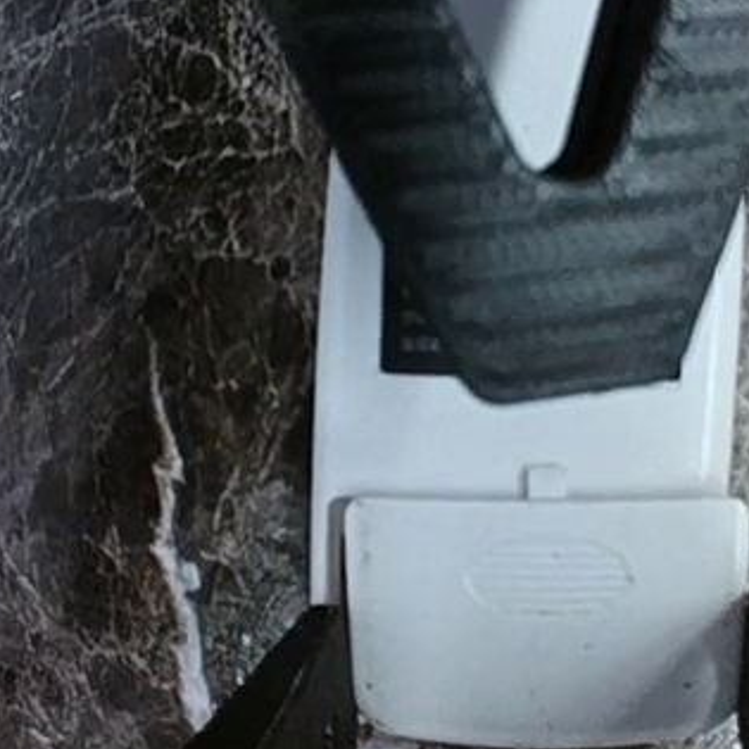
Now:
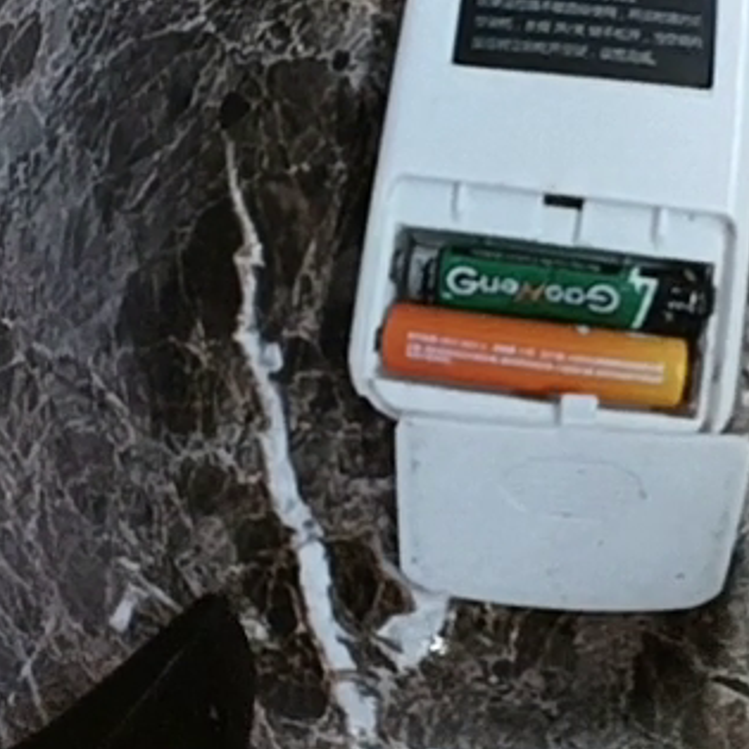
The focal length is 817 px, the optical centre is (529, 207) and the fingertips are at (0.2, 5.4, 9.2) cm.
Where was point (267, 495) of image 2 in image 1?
[180, 703]
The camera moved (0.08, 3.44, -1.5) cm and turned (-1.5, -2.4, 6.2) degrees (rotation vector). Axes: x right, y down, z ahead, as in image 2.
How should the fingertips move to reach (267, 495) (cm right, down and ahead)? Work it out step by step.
Same point in image 1: (180, 703)
Lens distortion: too large to triangulate
Depth: about 12.6 cm
Right of the camera: about -4.4 cm
Down from the camera: about 4.8 cm
From the fingertips = (right, down, depth) - fingertips = (-4.4, 4.8, 12.6) - (0.2, 5.4, 9.2) = (-4.6, -0.6, 3.4) cm
Would the fingertips close on that exact spot? no
